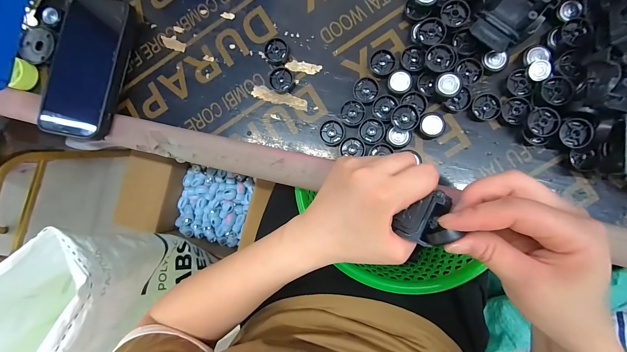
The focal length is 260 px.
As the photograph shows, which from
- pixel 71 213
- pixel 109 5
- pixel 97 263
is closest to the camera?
pixel 109 5

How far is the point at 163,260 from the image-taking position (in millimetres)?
621

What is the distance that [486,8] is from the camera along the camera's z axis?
23.6cm

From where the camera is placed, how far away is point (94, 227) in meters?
1.109

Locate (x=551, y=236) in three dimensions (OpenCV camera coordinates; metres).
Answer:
(0.134, 0.034, 0.148)

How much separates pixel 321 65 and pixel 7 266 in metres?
0.561

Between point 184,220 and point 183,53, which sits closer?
point 183,53

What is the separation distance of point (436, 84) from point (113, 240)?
1.897 ft

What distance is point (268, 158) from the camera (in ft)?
0.839

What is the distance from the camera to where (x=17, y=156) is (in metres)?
0.699

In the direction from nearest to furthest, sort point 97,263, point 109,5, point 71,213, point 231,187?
point 109,5 → point 97,263 → point 231,187 → point 71,213

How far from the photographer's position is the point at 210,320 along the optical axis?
266 millimetres

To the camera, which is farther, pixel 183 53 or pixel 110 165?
pixel 110 165

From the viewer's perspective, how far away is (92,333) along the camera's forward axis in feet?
1.389

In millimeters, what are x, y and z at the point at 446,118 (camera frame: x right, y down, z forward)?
(126, -54, 250)

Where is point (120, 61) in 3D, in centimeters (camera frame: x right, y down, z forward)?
(-19.9, -11.9, 27.3)

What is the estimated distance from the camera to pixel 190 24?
281 mm

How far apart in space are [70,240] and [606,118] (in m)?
0.678

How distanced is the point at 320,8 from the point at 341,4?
0.021m

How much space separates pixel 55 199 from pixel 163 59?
3.689 feet

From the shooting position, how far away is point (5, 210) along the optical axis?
3.505 ft

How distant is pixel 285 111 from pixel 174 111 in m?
0.120

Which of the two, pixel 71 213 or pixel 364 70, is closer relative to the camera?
pixel 364 70
